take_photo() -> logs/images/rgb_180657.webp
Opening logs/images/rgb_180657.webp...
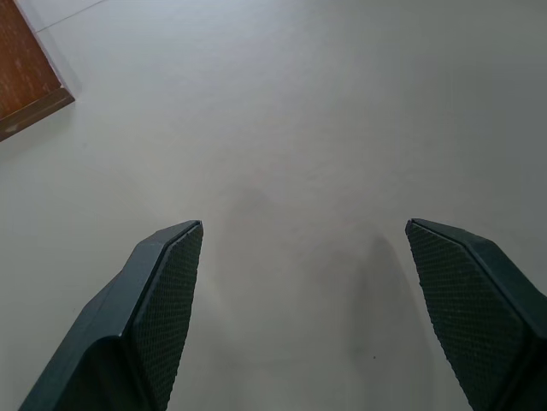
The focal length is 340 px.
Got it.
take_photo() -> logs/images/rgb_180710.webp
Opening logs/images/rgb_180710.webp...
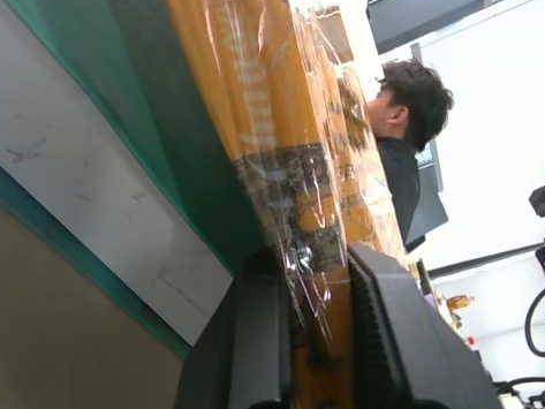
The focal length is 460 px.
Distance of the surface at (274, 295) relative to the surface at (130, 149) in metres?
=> about 0.040 metres
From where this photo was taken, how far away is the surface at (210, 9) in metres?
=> about 0.076 metres
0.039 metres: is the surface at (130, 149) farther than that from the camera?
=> yes
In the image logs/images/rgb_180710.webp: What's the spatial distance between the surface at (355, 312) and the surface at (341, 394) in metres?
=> about 0.015 metres
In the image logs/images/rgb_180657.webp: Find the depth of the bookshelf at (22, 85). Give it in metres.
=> about 0.167 metres
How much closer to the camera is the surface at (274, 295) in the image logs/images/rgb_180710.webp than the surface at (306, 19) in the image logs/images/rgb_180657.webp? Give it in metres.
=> 0.103 metres
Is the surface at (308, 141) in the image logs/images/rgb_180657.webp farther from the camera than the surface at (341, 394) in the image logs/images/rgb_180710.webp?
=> yes
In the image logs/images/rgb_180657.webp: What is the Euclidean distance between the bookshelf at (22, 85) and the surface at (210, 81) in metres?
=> about 0.096 metres
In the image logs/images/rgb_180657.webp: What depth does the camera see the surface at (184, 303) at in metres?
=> about 0.082 metres
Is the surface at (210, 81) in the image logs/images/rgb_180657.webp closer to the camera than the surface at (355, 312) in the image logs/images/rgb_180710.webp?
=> no
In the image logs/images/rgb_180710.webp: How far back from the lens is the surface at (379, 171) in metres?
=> about 0.145 metres
